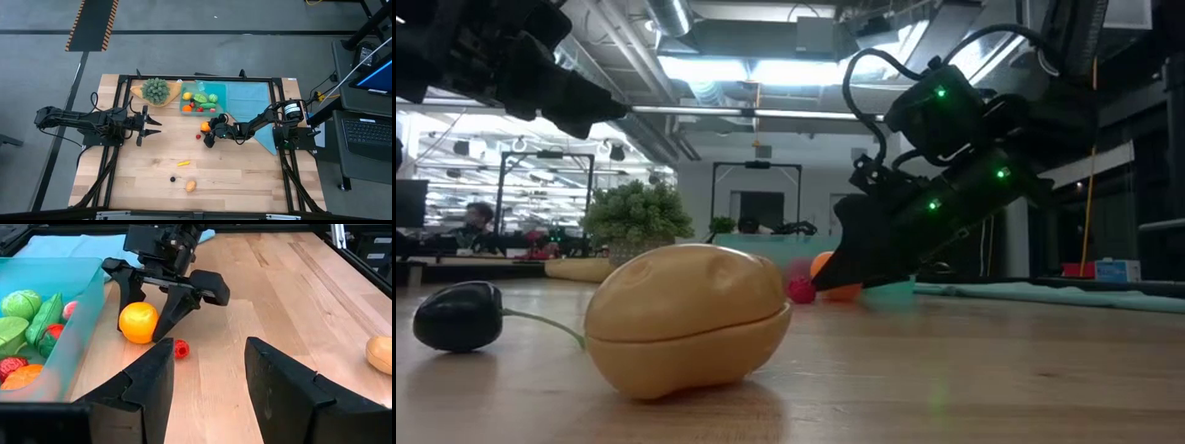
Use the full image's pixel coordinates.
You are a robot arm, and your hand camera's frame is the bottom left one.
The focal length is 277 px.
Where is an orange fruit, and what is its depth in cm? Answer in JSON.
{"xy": [138, 323], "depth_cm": 34.2}
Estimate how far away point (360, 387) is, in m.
0.304
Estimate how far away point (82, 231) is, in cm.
70.1
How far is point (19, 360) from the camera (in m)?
0.294
